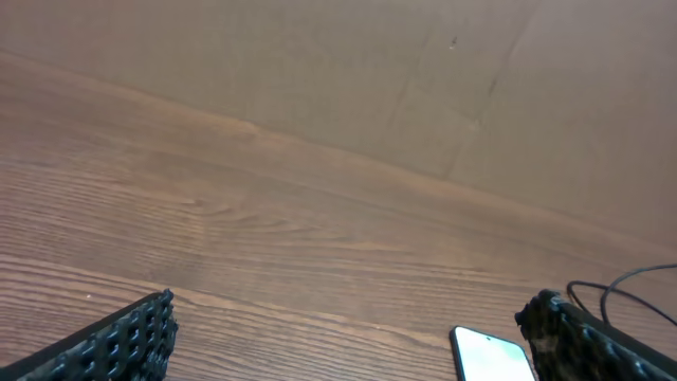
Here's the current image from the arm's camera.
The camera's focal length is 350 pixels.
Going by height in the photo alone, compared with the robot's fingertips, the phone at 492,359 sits lower.
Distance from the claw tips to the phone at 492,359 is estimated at 28 centimeters.
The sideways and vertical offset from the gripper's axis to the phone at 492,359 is 14 centimeters to the right and 20 centimeters down.
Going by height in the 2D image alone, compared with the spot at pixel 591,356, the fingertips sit higher.
